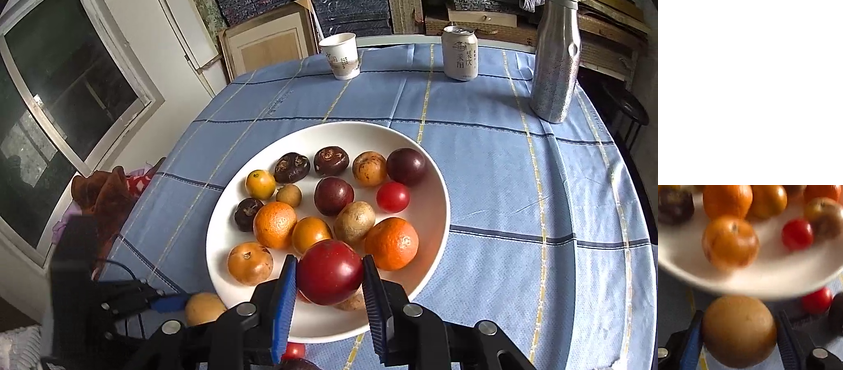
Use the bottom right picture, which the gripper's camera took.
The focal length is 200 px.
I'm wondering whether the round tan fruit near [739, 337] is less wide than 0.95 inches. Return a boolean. false
